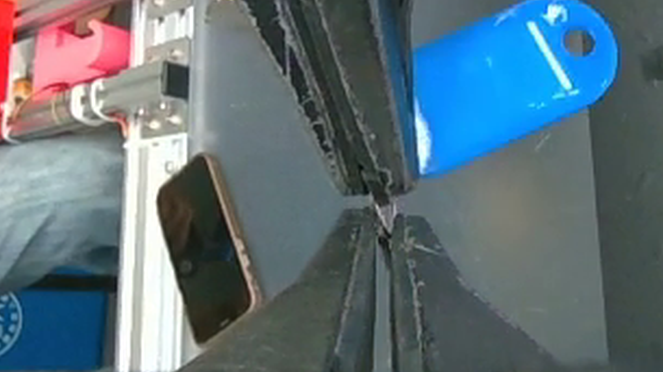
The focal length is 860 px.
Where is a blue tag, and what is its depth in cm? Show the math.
Location: (531, 66)
Endpoints: (481, 23), (530, 132)
Span in the image = √((530 − 481)² + (132 − 23)²) = 120 px
Physical span ≈ 2.0 cm
Depth = focal length × physical span ÷ span in the image = 860 × 2.0 ÷ 120 = 14.3 cm
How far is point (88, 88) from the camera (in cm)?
80.1
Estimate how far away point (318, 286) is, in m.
0.104
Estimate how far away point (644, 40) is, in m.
0.512
